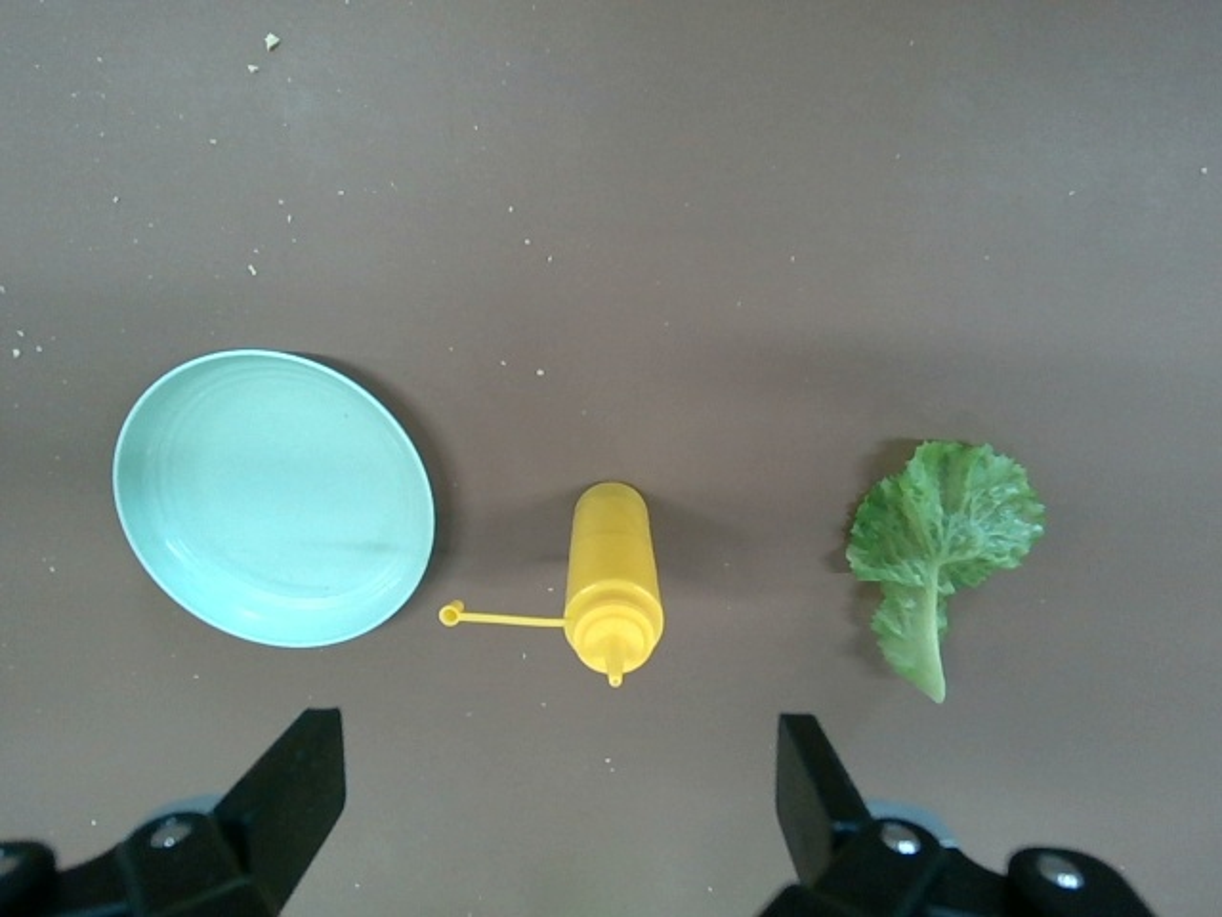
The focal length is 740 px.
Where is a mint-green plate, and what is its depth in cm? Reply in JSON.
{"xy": [273, 497], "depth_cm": 47.4}
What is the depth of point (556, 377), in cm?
45.1
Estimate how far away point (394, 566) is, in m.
0.483
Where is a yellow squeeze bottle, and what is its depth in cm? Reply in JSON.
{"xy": [615, 572], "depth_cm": 35.9}
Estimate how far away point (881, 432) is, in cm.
46.1
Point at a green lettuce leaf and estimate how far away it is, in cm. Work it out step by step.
Pixel: (946, 526)
Opposite edges: (877, 642), (992, 449)
Size in pixels = √((992 − 877)² + (642 − 449)²) = 225 px
Actual size ≈ 14.5 cm
Depth = focal length × actual size ÷ size in pixels = 740 × 14.5 ÷ 225 = 47.7 cm
